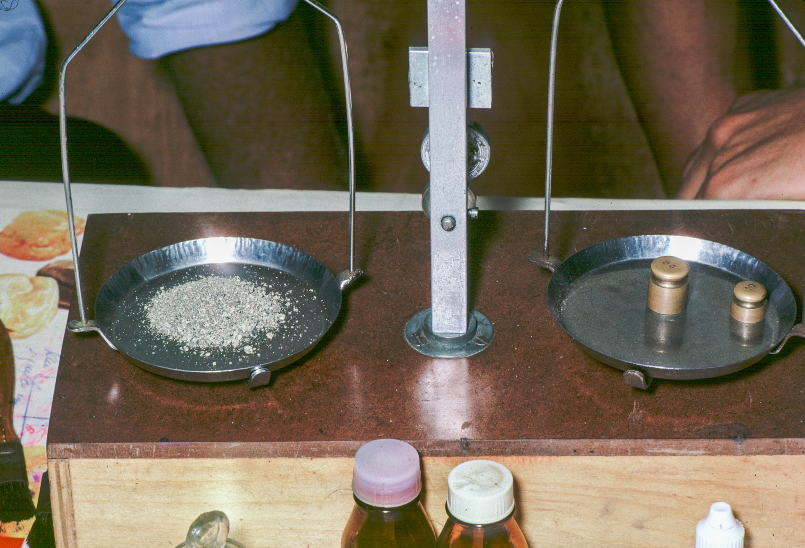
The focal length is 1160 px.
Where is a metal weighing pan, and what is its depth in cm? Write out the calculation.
Pixel: (651, 334)
Edge pixels: (547, 293), (791, 322)
Size in pixels = sqrt((791 - 547)^2 + (322 - 293)^2) = 246 px
Real size ≈ 12.0 cm
Depth = focal length * real size / size in pixels = 1160 * 12.0 / 246 = 56.6 cm
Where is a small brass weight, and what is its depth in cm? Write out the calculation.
Pixel: (668, 285)
Edge pixels: (666, 314), (670, 255)
Size in pixels = sqrt((670 - 666)^2 + (314 - 255)^2) = 59 px
Real size ≈ 2.8 cm
Depth = focal length * real size / size in pixels = 1160 * 2.8 / 59 = 55.1 cm
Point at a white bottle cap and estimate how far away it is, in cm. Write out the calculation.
Pixel: (480, 492)
Edge pixels: (448, 493), (514, 491)
Size in pixels = sqrt((514 - 448)^2 + (493 - 491)^2) = 66 px
Real size ≈ 2.6 cm
Depth = focal length * real size / size in pixels = 1160 * 2.6 / 66 = 45.7 cm
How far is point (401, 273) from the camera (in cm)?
64.0
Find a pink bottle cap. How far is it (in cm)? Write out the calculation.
Pixel: (386, 473)
Edge pixels: (352, 487), (418, 460)
Size in pixels = sqrt((418 - 352)^2 + (487 - 460)^2) = 71 px
Real size ≈ 2.9 cm
Depth = focal length * real size / size in pixels = 1160 * 2.9 / 71 = 47.4 cm
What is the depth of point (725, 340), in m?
0.548
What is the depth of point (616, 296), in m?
0.582
